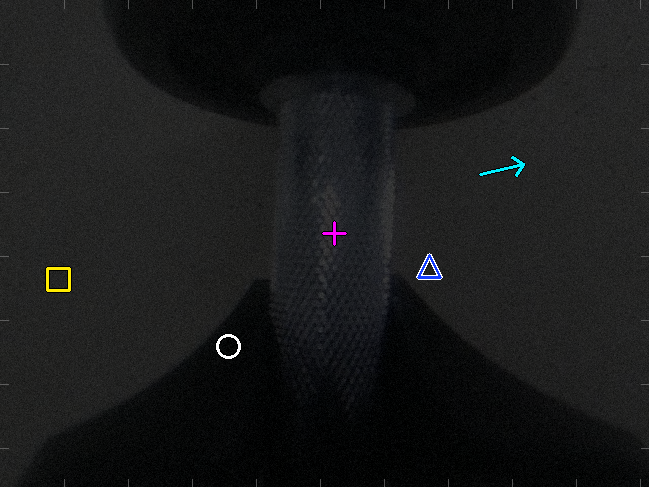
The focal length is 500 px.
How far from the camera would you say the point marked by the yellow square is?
162 mm
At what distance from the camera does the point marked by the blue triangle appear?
151 mm
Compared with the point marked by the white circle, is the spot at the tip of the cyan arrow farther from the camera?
Yep
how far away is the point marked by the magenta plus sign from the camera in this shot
94 mm
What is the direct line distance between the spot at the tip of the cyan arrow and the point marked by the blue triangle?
42 mm
